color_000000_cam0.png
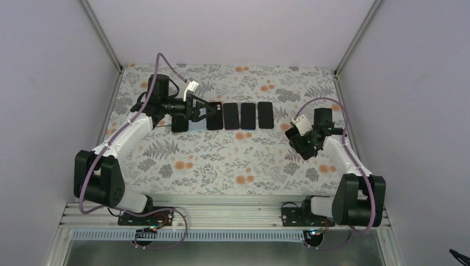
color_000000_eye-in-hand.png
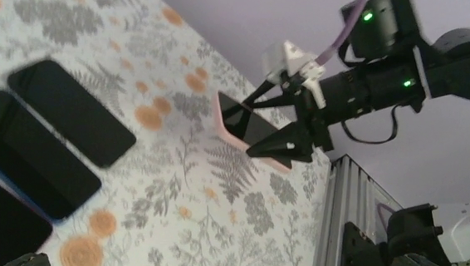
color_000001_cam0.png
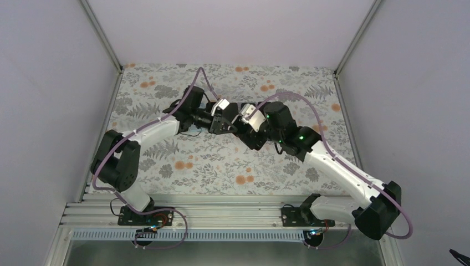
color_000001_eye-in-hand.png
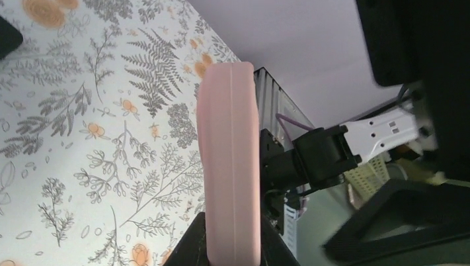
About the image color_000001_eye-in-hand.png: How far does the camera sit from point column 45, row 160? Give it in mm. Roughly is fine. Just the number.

241

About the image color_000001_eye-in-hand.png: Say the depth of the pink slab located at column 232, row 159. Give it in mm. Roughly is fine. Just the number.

60

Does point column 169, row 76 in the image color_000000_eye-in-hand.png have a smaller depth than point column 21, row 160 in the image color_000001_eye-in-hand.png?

no

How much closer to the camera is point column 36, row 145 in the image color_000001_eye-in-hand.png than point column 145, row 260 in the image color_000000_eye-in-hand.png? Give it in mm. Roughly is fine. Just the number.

117

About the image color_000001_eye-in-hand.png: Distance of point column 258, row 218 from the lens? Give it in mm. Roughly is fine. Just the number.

62

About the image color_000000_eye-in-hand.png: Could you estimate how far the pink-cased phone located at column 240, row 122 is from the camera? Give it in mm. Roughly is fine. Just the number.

466

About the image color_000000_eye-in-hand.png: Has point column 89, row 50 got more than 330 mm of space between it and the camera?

yes

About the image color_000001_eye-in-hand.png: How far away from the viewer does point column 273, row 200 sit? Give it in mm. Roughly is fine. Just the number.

466

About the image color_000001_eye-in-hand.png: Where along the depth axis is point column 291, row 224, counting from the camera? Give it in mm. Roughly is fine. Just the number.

511

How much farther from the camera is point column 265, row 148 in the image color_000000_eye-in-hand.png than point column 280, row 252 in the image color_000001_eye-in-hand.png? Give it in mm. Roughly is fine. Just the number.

374

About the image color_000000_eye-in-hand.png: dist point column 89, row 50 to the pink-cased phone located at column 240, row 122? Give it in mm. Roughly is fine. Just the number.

232

